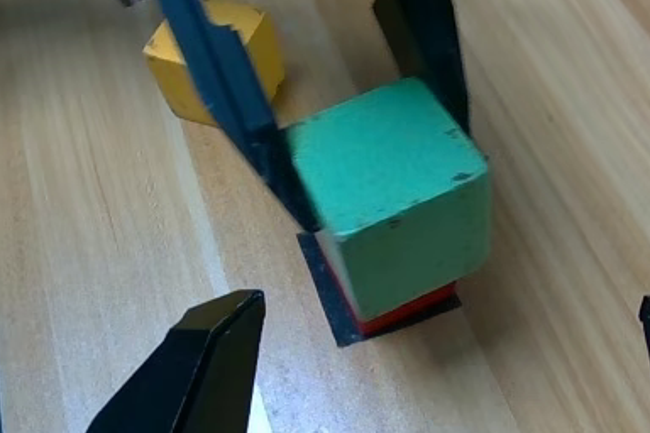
Input: How far is the yellow block at (254, 26) from where the picture was taken?
Output: 27.9 cm
Input: open gripper how much for the green block at (393, 175)?
Output: 4.3 cm
Input: Depth of the green block at (393, 175) from the viewer?
Output: 16.3 cm
